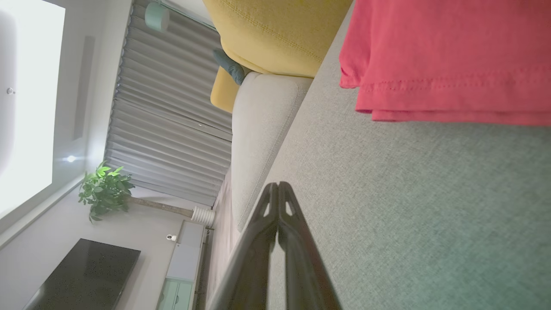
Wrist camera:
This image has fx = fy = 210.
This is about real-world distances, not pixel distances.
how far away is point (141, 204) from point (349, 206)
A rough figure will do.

383 centimeters.

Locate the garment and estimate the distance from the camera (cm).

(452, 56), 10 centimeters

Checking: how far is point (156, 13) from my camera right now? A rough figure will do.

244 centimeters.

